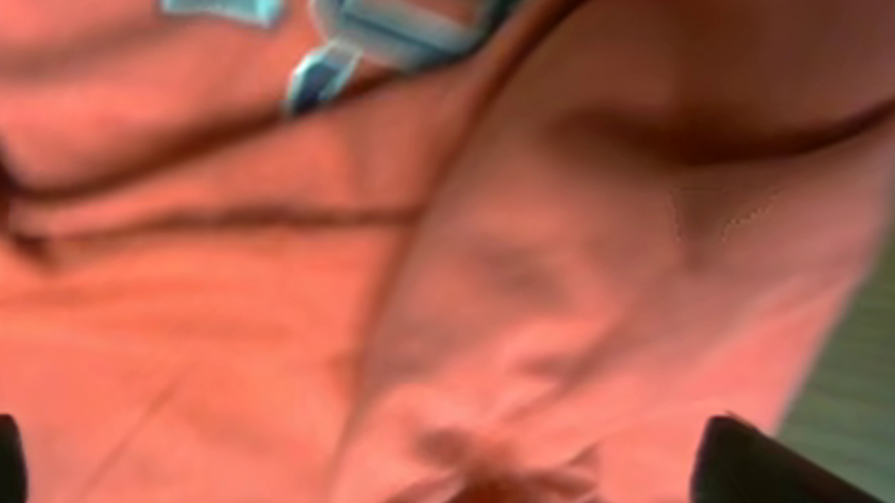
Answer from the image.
The red fabric @ (371,326) lies roughly 9 cm from the fingertips.
